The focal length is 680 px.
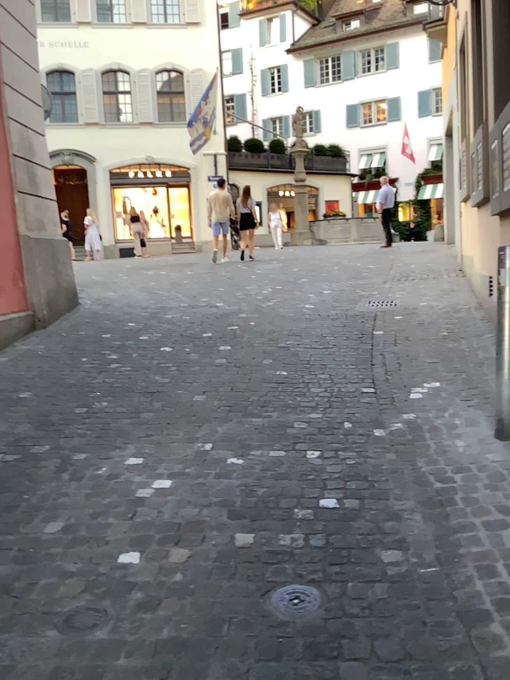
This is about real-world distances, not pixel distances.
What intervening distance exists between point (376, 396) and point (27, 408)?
2.41m

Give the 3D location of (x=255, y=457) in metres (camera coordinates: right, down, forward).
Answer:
(0.00, 0.64, 3.73)

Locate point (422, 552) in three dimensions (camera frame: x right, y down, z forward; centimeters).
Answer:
(66, 84, 270)

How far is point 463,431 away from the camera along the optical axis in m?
3.90

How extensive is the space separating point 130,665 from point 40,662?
30 cm

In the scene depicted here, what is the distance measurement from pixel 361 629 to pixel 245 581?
50 centimetres

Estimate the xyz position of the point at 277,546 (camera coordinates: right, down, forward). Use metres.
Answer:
(0.09, 0.85, 2.82)

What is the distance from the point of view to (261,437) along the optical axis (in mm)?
4012

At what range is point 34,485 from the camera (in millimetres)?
3503

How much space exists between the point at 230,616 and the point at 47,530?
107 cm

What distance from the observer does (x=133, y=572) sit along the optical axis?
8.81ft

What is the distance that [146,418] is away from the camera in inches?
174

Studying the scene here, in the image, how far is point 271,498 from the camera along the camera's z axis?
324cm

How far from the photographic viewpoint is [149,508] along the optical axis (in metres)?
3.19

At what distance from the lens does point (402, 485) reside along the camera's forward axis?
3294 mm

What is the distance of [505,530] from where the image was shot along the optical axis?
9.23 ft
